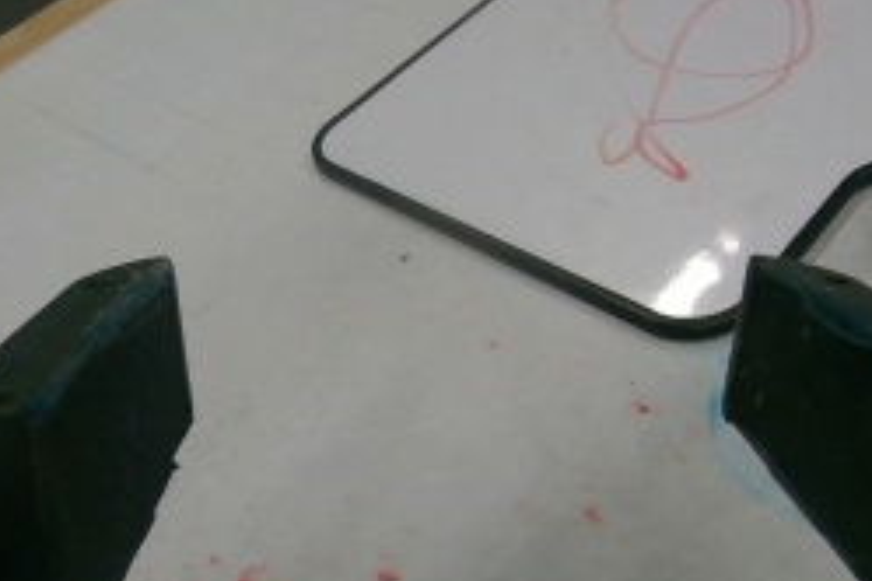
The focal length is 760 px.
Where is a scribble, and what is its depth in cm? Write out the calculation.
Pixel: (712, 15)
Opposite edges: (613, 58), (791, 72)
Apparent size = √((791 − 613)² + (72 − 58)²) = 179 px
Physical size ≈ 5.5 cm
Distance = focal length × physical size ÷ apparent size = 760 × 5.5 ÷ 179 = 23.4 cm
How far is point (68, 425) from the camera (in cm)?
7.6
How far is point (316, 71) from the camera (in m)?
0.301
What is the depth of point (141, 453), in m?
0.094
